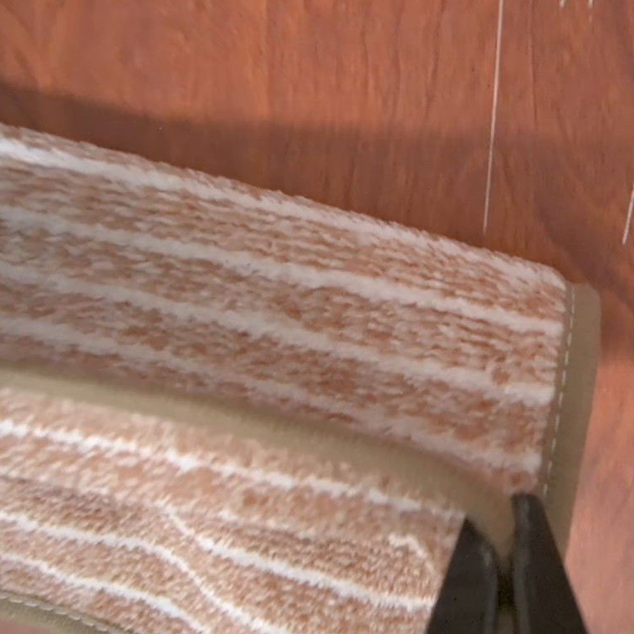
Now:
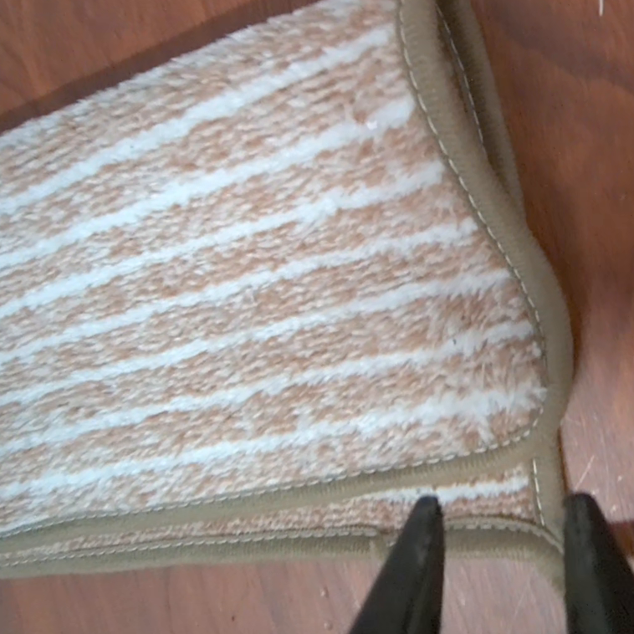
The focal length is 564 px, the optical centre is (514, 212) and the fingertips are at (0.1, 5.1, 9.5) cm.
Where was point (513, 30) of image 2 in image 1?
[551, 229]
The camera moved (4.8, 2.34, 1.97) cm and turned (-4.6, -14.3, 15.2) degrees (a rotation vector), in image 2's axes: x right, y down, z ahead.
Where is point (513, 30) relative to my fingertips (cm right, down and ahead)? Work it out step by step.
Same point in image 1: (551, 229)
Lens distortion: small
Without the rotation = (551, 229) rotated by (4.6, 14.3, -15.2) degrees = (694, 154)
Disparity in x = 694 − 513 = 181 px
Pixels from centre = 694 − 514 = 180 px
Depth = (focal length × move right − pixels from centre × move ahead) / disparity = (564 × 4.8 − 180 × 1.97) / 181 = (2707.2 − 354.6) / 181 = 2352.6 / 181 = 13.0 cm
Right of the camera ≈ 0.0 cm
Down from the camera ≈ -3.9 cm
Offset = (right, down, depth) − fingertips = (0.0, -3.9, 13.0) − (0.1, 5.1, 9.5) = (-0.1, -9.0, 3.5) cm
Between the fingers? no
